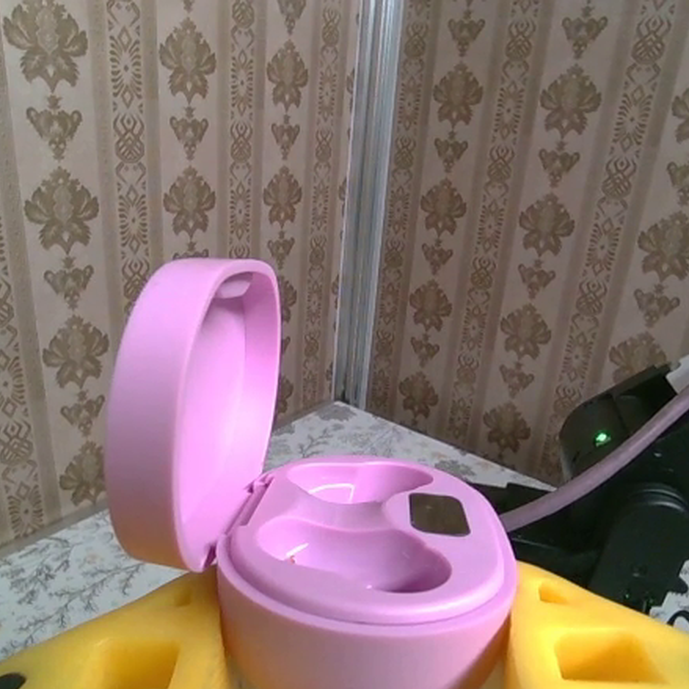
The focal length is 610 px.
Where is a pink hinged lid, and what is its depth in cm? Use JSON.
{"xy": [178, 493], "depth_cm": 6.5}
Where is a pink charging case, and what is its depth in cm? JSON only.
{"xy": [366, 568], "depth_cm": 8.3}
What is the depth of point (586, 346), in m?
0.734
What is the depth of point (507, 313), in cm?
78.7
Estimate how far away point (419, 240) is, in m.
0.839
